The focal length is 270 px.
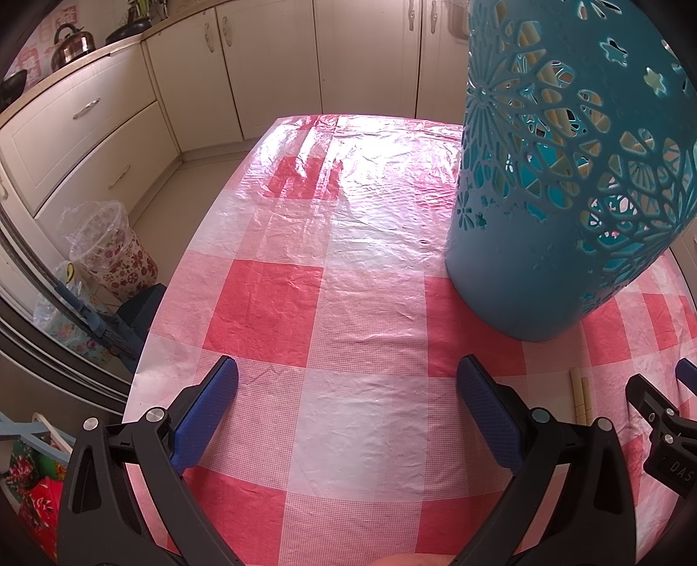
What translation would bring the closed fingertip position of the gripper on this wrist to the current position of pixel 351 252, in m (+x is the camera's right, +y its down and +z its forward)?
(0.003, -0.052, 0.018)

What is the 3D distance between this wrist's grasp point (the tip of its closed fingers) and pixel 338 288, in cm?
3.3

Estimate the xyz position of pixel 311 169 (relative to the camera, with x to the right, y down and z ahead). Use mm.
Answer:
(-27, -89, 195)

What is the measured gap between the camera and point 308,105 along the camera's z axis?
2.861 feet

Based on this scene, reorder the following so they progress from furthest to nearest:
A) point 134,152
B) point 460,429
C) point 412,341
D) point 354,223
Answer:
point 134,152 → point 354,223 → point 412,341 → point 460,429

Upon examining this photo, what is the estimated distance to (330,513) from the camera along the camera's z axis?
7.5cm

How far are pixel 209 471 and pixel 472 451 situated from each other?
0.367ft

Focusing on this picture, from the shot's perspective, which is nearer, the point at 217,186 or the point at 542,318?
the point at 542,318

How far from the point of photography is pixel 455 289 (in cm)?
13.5

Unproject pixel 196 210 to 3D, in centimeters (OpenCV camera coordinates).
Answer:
(-55.5, -27.0, 86.1)

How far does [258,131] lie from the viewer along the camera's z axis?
3.177 ft

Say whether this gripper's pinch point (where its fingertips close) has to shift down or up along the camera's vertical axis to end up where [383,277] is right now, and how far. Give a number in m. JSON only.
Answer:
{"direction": "up", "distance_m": 0.038}

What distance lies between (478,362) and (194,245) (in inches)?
6.53

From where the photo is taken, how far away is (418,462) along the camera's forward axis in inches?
3.43

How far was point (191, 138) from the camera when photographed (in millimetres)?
967

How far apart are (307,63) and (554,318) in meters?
1.05

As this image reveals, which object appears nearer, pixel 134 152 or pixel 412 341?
pixel 412 341

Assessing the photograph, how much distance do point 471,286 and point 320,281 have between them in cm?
7.6

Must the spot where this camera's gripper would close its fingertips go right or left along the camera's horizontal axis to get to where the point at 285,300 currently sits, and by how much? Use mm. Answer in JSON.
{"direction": "left", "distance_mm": 30}

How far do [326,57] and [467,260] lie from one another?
38.98 inches

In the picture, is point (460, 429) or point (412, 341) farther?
point (412, 341)

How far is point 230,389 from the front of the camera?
3.90 inches

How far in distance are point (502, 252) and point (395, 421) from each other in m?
0.08

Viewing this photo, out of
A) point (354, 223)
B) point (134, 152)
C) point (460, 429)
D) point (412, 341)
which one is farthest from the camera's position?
point (134, 152)

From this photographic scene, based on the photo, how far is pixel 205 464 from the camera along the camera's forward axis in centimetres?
8.4

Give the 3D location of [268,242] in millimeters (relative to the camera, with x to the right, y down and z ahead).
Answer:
(-46, -24, 152)

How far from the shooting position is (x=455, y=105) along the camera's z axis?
2.626 ft
